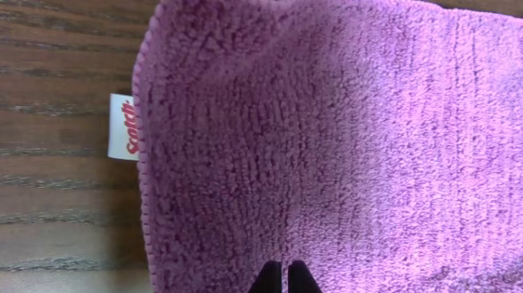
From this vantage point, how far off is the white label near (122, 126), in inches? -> About 3.9 in
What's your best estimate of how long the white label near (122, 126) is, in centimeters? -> About 2.1 cm
